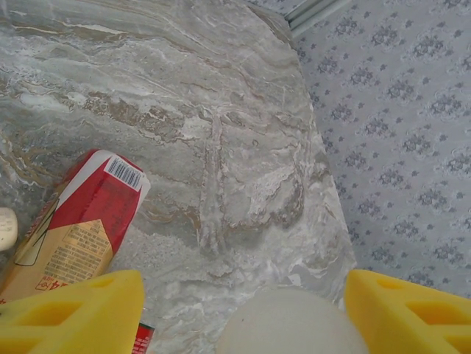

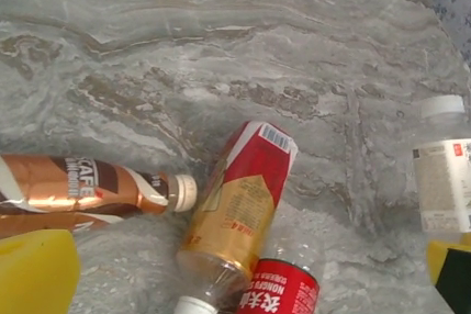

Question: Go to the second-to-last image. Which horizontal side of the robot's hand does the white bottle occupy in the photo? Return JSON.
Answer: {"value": "left"}

